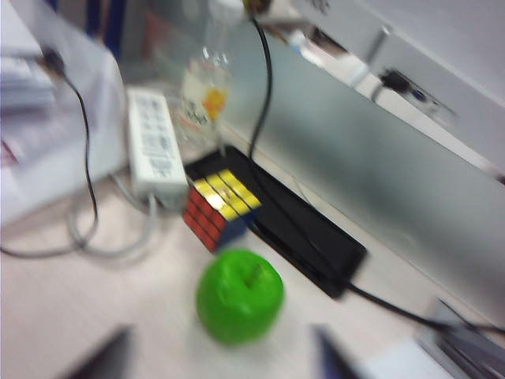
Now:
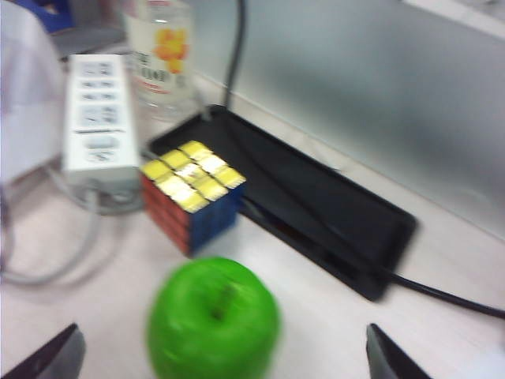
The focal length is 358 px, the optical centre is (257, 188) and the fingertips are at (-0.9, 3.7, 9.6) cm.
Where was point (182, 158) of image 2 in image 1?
[220, 182]
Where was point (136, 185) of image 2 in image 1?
[180, 197]
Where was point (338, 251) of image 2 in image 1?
[314, 262]
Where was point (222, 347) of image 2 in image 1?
[251, 302]
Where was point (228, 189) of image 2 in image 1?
[251, 209]
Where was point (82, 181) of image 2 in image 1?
[147, 189]
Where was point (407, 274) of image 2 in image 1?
[357, 284]
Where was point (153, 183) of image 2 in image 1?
[202, 197]
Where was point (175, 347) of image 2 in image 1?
[224, 296]
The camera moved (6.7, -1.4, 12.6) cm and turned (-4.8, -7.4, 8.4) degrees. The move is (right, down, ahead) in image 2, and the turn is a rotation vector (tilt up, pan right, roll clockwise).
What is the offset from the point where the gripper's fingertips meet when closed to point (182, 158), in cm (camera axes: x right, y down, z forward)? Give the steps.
Match in image 1: (220, 182)
Lens distortion: small
Corrected for the turn = (220, 182) rotated by (4.8, 7.4, -8.4) degrees = (263, 154)
Parallax in x = 263 - 182 = 81 px
Pixels from centre = 263 - 257 = 6 px
Depth = (focal length * move right - pixels from centre * move ahead) / parallax = (358 * 6.7 - 6 * 12.6) / 81 = (2398.6 - 75.6) / 81 = 2323 / 81 = 28.7 cm
Right of the camera = (x - centre x) * depth / focal length = (182 - 257) * 28.7 / 358 = -6.0 cm
Down from the camera = (y - centre y) * depth / focal length = (158 - 188) * 28.7 / 358 = -2.4 cm
From the fingertips = (right, down, depth) - fingertips = (-6.0, -2.4, 28.7) - (-0.9, 3.7, 9.6) = (-5.1, -6.1, 19.1) cm
Between the fingers? no
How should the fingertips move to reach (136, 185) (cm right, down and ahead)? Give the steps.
Match in image 1: (180, 197)
Lens distortion: small
Corrected for the turn = (180, 197) rotated by (4.8, 7.4, -8.4) degrees = (227, 175)
Parallax in x = 227 - 136 = 91 px
Pixels from centre = 227 - 257 = -30 px
Depth = (focal length * move right - pixels from centre * move ahead) / parallax = (358 * 6.7 - (-30) * 12.6) / 91 = (2398.6 - (-378)) / 91 = 2776.6 / 91 = 30.5 cm
Right of the camera = (x - centre x) * depth / focal length = (136 - 257) * 30.5 / 358 = -10.3 cm
Down from the camera = (y - centre y) * depth / focal length = (185 - 188) * 30.5 / 358 = -0.3 cm
From the fingertips = (right, down, depth) - fingertips = (-10.3, -0.3, 30.5) - (-0.9, 3.7, 9.6) = (-9.4, -4.0, 20.9) cm
Between the fingers? no
